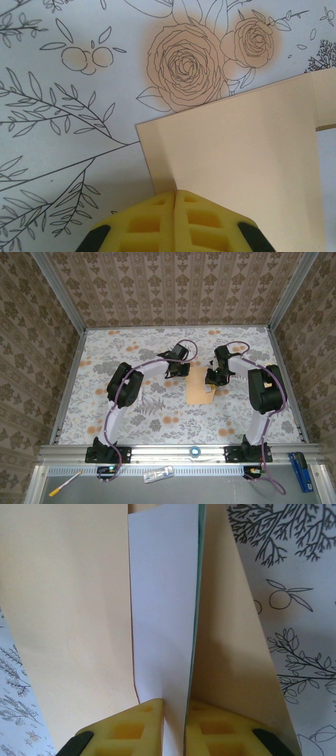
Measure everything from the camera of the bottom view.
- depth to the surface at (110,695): 11.9 centimetres.
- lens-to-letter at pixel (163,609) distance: 7.9 centimetres.
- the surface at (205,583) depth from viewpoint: 7.5 centimetres.
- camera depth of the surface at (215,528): 6.8 centimetres.
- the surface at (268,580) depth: 6.8 centimetres.
